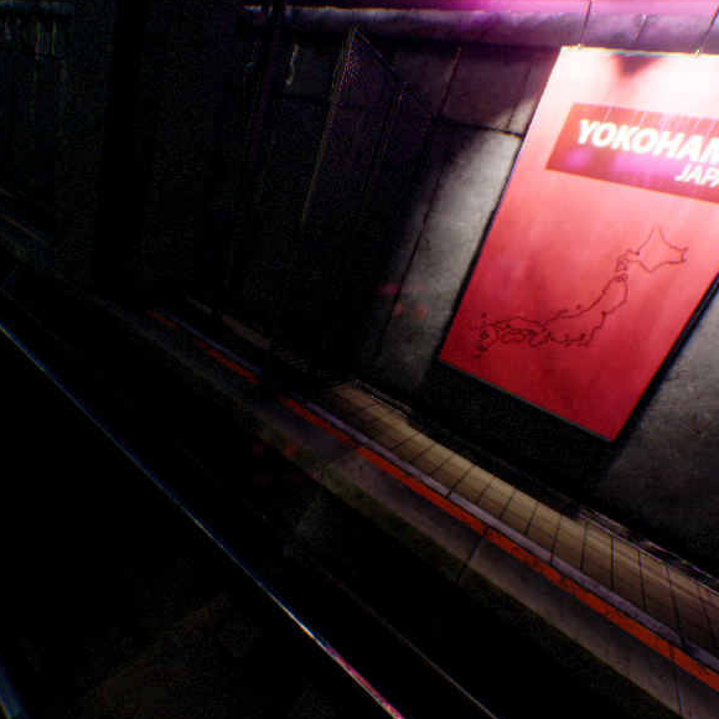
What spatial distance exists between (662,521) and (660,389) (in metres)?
1.87

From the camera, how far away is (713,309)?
5147mm

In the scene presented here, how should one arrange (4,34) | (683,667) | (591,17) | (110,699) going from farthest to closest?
(4,34)
(591,17)
(683,667)
(110,699)

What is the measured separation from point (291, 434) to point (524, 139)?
203 inches

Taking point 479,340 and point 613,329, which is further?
point 479,340

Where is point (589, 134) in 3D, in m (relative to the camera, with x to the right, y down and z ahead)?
(2.87, -2.81, 5.11)

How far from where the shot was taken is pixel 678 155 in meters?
4.68

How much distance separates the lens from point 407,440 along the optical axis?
6.47m

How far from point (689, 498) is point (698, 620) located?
152cm

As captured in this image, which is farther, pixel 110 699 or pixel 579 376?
pixel 579 376

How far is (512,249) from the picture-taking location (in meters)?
5.70

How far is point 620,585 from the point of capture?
4725 millimetres

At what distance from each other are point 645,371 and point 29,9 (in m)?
20.5

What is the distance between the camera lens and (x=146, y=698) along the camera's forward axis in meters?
3.26

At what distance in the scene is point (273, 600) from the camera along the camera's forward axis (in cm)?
409

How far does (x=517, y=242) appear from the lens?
5.66 m

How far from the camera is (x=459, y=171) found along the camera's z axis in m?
6.64

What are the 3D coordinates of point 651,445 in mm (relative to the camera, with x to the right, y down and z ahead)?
(4077, 1217, 5610)

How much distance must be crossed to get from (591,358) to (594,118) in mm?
2999

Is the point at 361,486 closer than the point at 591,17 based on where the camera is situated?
Yes

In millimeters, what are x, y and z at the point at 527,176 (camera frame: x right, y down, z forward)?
(2276, -2479, 5519)

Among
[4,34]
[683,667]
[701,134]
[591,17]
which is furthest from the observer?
[4,34]

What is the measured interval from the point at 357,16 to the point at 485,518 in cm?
847
